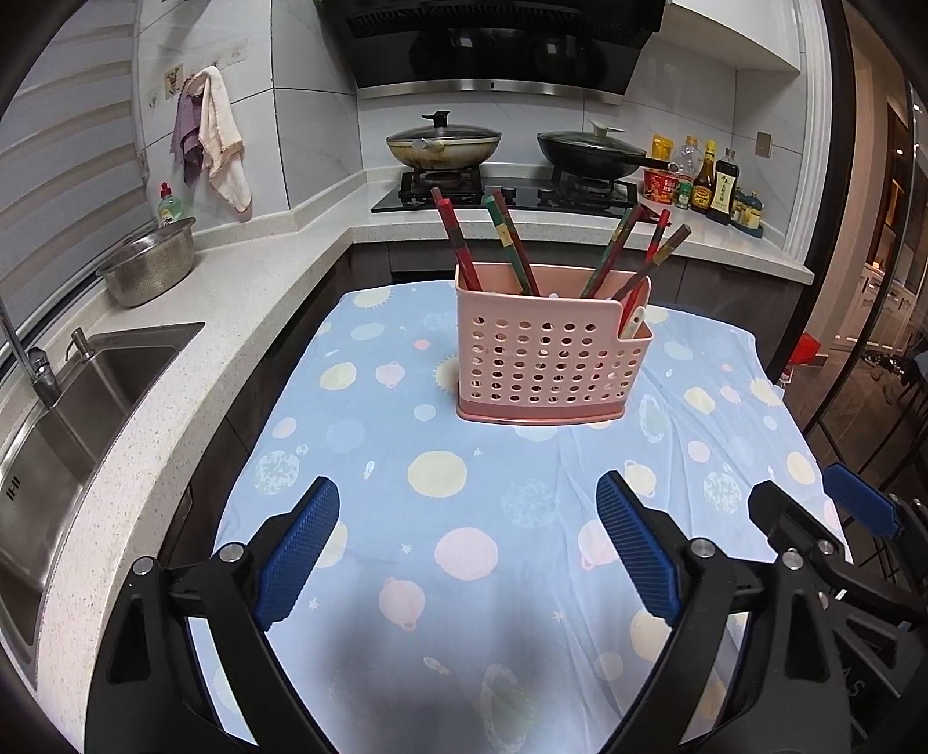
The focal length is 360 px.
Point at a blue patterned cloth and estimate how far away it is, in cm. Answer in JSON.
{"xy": [468, 611], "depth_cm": 22.2}
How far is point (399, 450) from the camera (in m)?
0.34
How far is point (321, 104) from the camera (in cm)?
70.3
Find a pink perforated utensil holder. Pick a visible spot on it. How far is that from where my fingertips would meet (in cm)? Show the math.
Where the fingertips would meet: pixel (464, 469), depth ≈ 13.1 cm
Pink perforated utensil holder: pixel (536, 359), depth ≈ 31.1 cm
Forward = object depth - fingertip depth = 31.1 - 13.1 = 18.0 cm
Right of the fingertips ≈ 6.4 cm
Down from the fingertips ≈ -4.9 cm
Total distance = √(forward² + right² + down²) = √(18.0² + 6.4² + (-4.9)²) = 19.7 cm
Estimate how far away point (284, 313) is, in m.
0.47
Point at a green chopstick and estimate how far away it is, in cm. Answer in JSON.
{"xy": [488, 202], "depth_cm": 20.8}
